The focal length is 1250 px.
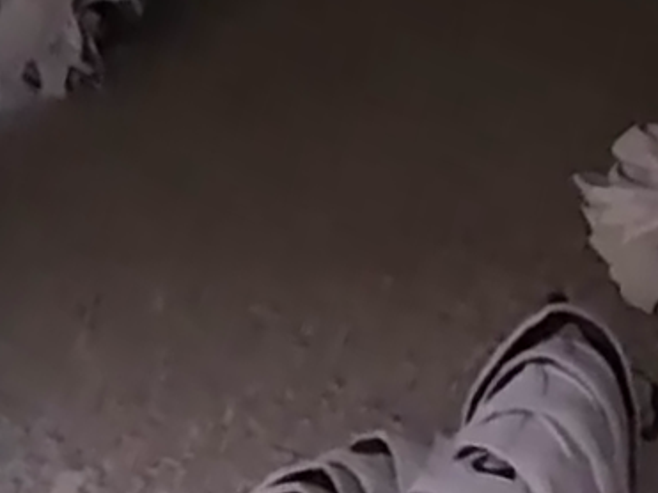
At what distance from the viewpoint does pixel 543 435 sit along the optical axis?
81.1 centimetres

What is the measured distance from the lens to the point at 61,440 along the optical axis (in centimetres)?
129.0

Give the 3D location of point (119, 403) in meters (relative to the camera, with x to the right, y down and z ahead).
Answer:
(-0.199, 0.153, 1.332)

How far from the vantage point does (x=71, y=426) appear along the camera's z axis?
130.3cm

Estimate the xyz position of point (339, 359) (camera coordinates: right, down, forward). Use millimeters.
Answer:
(16, 118, 1361)

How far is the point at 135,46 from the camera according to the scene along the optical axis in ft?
6.31

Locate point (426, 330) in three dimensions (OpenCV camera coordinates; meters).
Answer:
(0.104, 0.088, 1.328)

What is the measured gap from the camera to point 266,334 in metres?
1.39

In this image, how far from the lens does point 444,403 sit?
116.6 centimetres

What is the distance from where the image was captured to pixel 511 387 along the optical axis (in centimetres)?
86.6

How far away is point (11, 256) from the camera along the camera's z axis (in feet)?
5.51

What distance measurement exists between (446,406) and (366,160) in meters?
0.62

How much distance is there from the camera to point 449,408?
1154 mm

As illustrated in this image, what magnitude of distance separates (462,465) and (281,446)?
379mm
